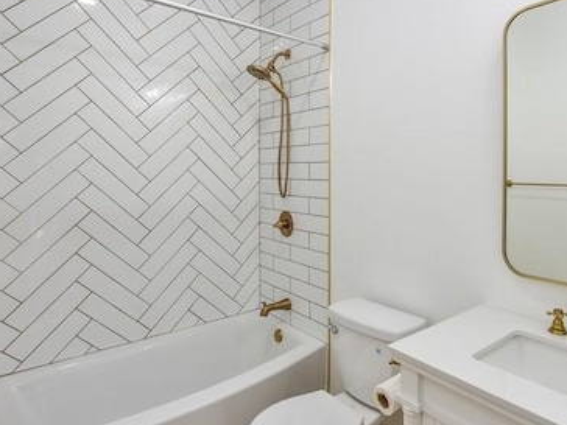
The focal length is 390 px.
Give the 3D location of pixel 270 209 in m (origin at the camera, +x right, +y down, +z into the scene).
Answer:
(-0.06, -0.03, 2.58)

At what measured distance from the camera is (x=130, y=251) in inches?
90.2

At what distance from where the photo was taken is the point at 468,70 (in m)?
1.34

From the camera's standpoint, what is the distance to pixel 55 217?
2110 millimetres

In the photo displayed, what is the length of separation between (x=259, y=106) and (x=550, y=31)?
1820 mm

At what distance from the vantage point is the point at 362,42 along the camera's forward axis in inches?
70.5

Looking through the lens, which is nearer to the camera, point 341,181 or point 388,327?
point 388,327

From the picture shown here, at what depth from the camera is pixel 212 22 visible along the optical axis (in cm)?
239

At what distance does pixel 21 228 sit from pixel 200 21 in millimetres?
1433

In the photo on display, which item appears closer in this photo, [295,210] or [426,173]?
[426,173]

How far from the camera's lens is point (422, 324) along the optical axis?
1.52 meters

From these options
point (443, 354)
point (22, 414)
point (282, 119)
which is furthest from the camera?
point (282, 119)

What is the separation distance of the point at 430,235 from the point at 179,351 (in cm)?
158

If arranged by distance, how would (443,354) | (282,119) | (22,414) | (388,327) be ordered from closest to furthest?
(443,354), (388,327), (22,414), (282,119)

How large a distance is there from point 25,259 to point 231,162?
44.3 inches

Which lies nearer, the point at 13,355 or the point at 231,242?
the point at 13,355

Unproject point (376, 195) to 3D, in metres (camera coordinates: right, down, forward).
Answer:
(0.44, -0.08, 1.77)

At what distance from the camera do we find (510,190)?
123cm

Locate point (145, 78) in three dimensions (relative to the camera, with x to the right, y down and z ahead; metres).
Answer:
(-0.73, -0.74, 2.23)

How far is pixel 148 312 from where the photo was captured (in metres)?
2.35

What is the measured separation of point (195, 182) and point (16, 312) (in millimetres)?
1018

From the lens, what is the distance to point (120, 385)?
2.22 m

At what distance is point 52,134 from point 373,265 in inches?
65.8
